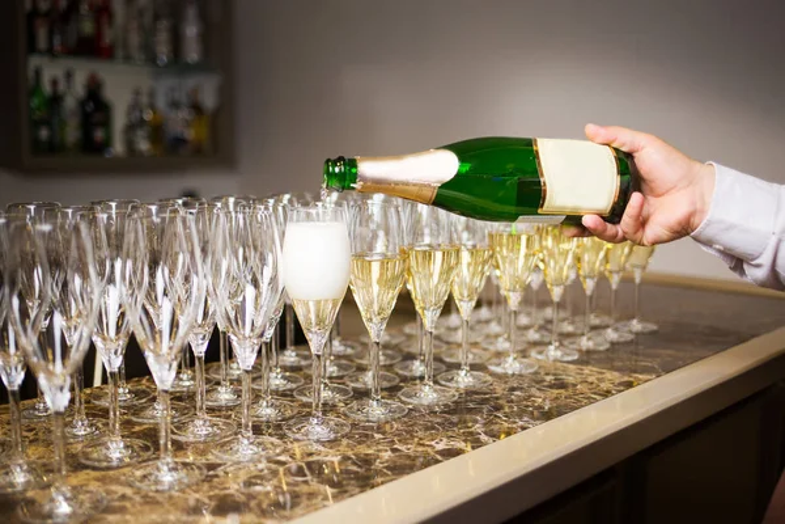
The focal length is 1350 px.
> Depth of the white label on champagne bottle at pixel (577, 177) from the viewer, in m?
1.22 meters, roughly.
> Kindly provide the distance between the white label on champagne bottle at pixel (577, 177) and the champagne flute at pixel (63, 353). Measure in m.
approx 0.49 meters
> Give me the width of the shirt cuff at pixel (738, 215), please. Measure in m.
I'd estimate 0.06 meters.
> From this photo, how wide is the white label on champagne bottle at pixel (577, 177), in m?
Close to 0.08 meters.
